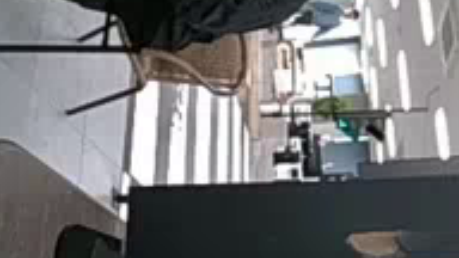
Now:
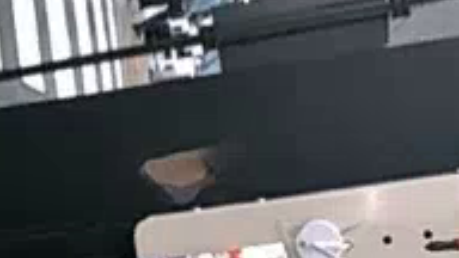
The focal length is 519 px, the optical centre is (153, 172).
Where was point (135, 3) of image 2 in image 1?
[269, 158]
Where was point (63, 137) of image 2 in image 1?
[290, 209]
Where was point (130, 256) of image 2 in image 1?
out of view
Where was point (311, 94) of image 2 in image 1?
out of view
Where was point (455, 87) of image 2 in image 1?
out of view
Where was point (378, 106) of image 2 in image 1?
out of view
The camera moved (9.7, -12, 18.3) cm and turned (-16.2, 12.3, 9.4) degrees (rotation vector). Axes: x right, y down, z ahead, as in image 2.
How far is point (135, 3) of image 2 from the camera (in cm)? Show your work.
In image 1: (269, 158)
Lens distortion: small
Without the rotation = (269, 158) rotated by (16.2, -12.3, -9.4) degrees = (142, -2)
Shift in x = 142 - 135 = 7 px, too small to triangulate
Estimated depth ≈ 597.0 cm
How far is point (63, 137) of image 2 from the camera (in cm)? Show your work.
In image 1: (290, 209)
Lens distortion: small
Without the rotation = (290, 209) rotated by (16.2, -12.3, -9.4) degrees = (169, 48)
Shift in x = 169 - 63 = 106 px
Pixels from centre = 169 - 153 = 16 px
Depth = (focal length × move right - pixels from centre × move ahead) / shift = (519 × 9.7 - 16 × 18.3) / 106 = (5034.3 - 292.8) / 106 = 4741.5 / 106 = 44.7 cm
